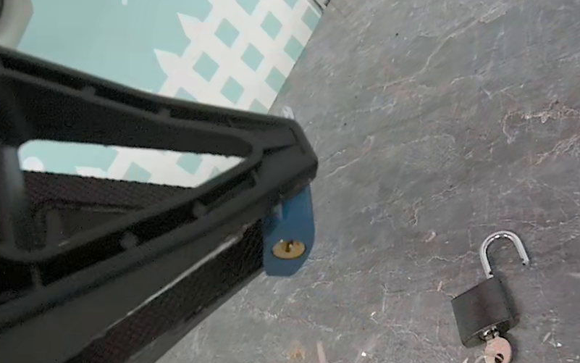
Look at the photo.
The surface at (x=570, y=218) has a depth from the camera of 26.2 centimetres.
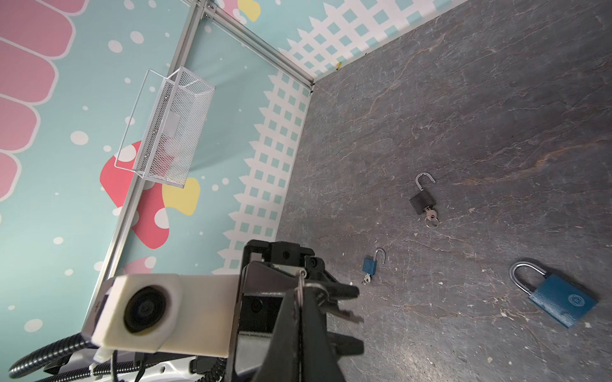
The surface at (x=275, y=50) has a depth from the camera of 75.7 centimetres.
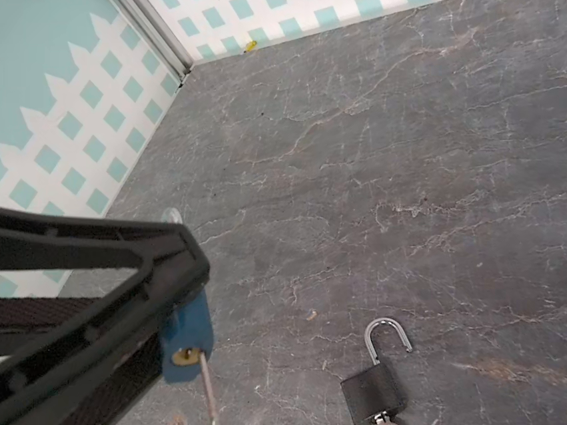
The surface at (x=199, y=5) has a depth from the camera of 68.4 centimetres.
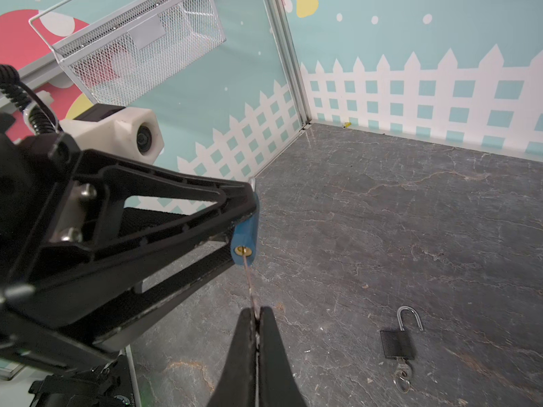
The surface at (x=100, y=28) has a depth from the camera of 37.7 centimetres.
